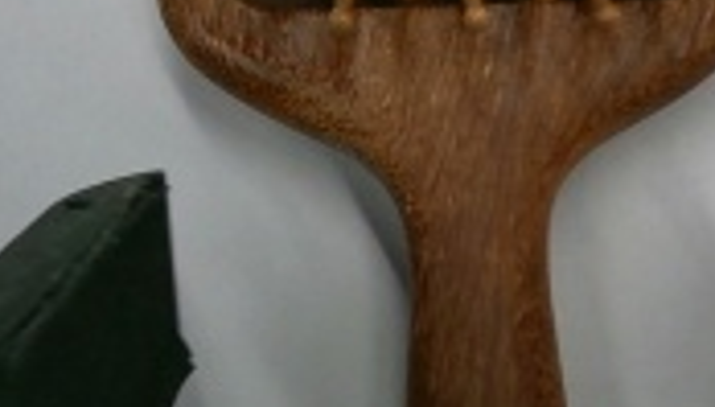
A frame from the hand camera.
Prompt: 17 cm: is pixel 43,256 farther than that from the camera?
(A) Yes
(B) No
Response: B

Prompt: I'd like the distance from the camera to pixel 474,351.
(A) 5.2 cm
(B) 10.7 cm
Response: B

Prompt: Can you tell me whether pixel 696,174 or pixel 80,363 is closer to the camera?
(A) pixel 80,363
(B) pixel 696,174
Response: A

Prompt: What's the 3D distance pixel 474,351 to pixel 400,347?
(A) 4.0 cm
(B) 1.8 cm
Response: B

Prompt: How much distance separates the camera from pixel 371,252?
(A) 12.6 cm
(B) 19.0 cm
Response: A

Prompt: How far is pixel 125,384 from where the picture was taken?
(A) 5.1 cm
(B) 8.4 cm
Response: B

